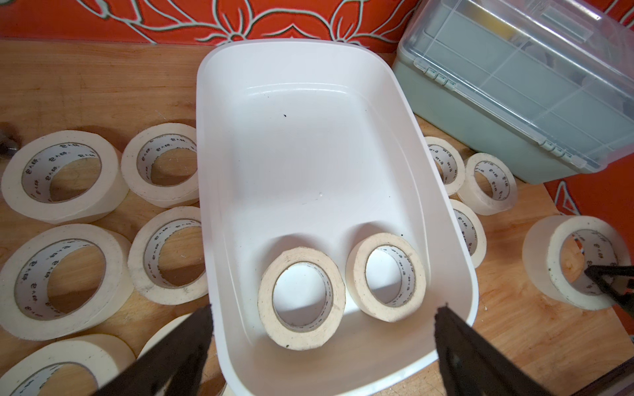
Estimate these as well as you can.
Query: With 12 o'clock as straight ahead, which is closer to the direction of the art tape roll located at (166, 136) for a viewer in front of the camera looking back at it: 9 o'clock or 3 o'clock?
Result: 3 o'clock
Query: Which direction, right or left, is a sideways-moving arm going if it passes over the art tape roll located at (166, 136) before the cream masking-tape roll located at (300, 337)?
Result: right
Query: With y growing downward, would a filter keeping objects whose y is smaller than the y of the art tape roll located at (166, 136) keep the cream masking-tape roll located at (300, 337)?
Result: no
